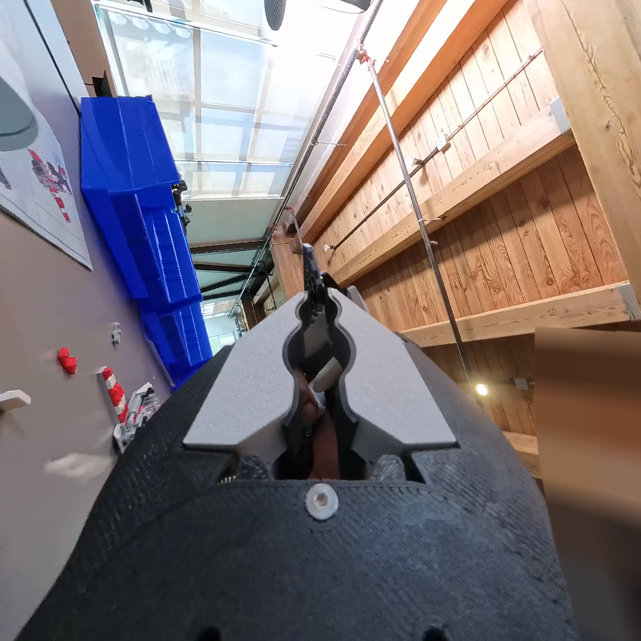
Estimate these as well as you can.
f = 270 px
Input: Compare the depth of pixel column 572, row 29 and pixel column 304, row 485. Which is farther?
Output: Pixel column 572, row 29.
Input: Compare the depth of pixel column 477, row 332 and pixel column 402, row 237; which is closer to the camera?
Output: Pixel column 477, row 332.
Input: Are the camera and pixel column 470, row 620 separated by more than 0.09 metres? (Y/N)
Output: N.
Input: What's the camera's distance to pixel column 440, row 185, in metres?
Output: About 2.79 metres.
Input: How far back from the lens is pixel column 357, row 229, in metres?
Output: About 4.16 metres.
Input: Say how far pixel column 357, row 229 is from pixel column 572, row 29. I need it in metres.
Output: About 2.95 metres.
